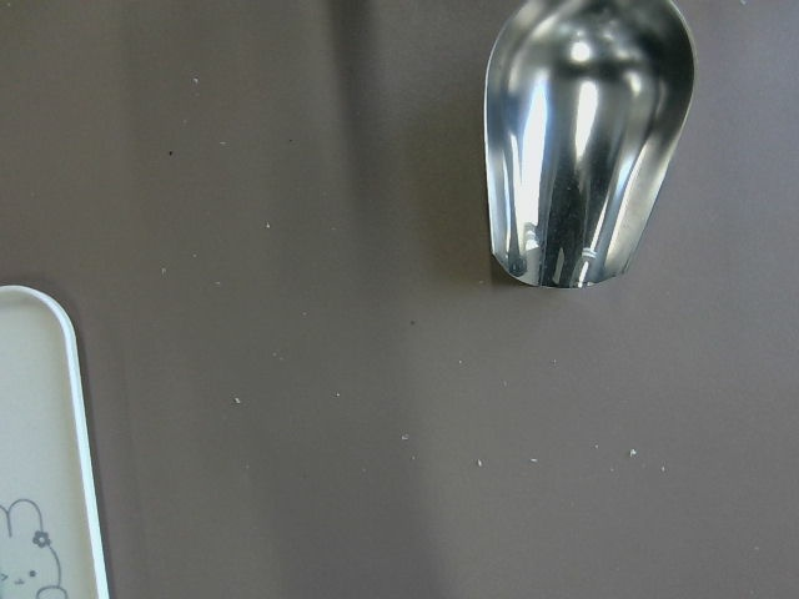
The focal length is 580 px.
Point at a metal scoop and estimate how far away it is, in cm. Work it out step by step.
Location: (589, 80)
Edges: (486, 144), (676, 144)
Size in pixels = 676 − 486 = 190 px
Real size ≈ 9.2 cm
Depth = focal length × real size / size in pixels = 580 × 9.2 / 190 = 28.1 cm
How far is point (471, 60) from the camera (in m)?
0.315
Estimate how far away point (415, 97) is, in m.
0.317
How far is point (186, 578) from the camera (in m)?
0.324
